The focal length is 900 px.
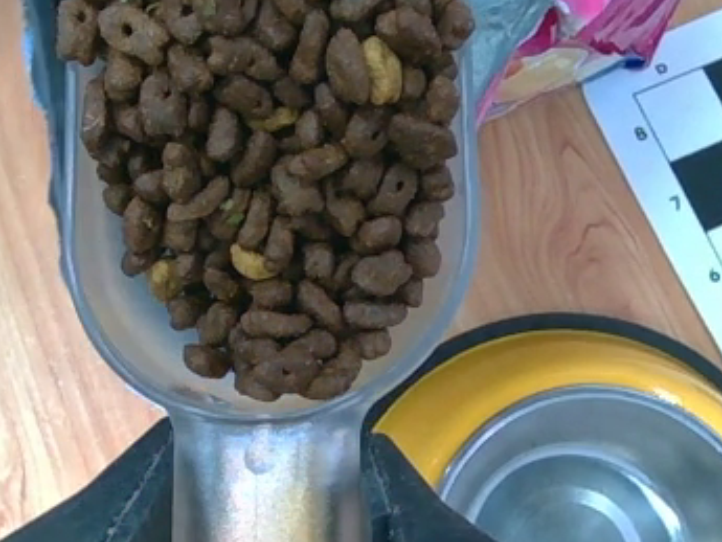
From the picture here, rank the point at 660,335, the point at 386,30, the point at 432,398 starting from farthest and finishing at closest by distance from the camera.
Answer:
the point at 660,335 > the point at 432,398 > the point at 386,30

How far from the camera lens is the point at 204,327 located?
0.122 metres

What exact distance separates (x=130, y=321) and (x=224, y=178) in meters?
0.024

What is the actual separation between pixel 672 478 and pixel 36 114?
0.328 m

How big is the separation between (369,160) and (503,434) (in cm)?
26.2

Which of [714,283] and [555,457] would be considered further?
[714,283]

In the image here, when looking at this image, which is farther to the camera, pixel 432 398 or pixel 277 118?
pixel 432 398

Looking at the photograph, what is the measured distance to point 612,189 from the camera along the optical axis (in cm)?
42.7

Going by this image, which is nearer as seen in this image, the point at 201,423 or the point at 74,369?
the point at 201,423

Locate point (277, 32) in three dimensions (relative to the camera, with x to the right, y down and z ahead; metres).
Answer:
(-0.011, -0.031, 0.117)

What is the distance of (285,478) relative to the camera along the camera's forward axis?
0.404 ft

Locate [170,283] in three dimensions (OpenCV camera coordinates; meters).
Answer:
(-0.026, 0.002, 0.122)

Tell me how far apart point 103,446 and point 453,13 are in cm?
30.7

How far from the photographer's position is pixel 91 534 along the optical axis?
0.092m

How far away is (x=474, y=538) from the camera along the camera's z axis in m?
0.095

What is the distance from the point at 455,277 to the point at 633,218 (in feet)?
1.034

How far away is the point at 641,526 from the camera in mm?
388

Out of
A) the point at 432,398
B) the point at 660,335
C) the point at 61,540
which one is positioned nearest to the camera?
the point at 61,540

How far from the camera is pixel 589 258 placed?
1.372 feet

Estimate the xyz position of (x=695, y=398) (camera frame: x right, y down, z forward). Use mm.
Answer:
(135, 52, 368)

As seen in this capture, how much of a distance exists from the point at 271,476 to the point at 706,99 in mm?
379

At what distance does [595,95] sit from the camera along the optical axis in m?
0.437

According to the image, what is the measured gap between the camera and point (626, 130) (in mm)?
434
